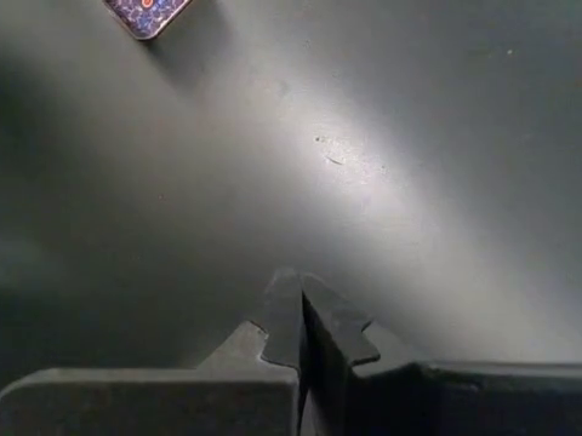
> For this image, determine the depth of point 56,58. Use cm. Return JSON.
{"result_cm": 26.0}
> Who is nearer to the camera, point 555,259 or point 44,185? Return JSON.
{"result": "point 555,259"}
> Give me the depth of point 507,302. Use cm. Return JSON.
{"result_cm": 21.6}
> How far away from the viewer does point 376,251 sit, in cm? Return JSON.
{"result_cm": 22.5}
> Let me know the depth of point 448,81. Use cm. Return JSON.
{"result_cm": 23.3}
